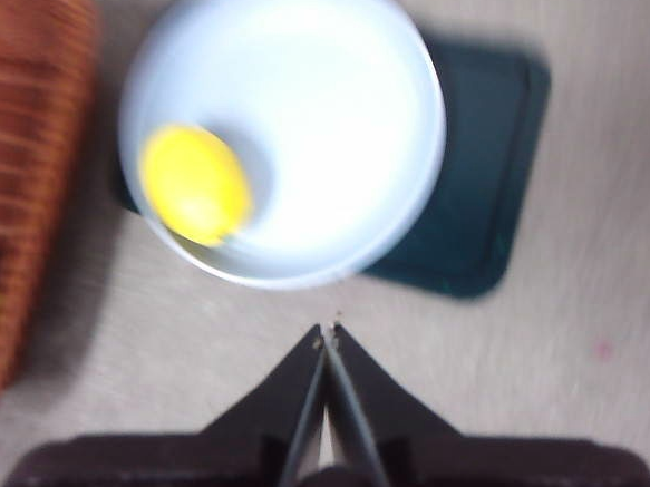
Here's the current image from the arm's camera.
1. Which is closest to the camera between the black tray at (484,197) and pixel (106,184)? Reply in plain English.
The black tray at (484,197) is in front.
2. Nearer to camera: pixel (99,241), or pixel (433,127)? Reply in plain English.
Pixel (433,127) sits closer.
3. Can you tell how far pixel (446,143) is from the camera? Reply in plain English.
Approximately 31.3 cm.
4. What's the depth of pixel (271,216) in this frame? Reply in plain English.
It's about 32.0 cm away.
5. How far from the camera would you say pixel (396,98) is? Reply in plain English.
The camera is 30.8 cm from pixel (396,98).
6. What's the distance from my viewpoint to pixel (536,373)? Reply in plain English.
Estimated at 29.1 cm.
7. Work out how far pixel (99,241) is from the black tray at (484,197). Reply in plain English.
Estimated: 25.6 cm.
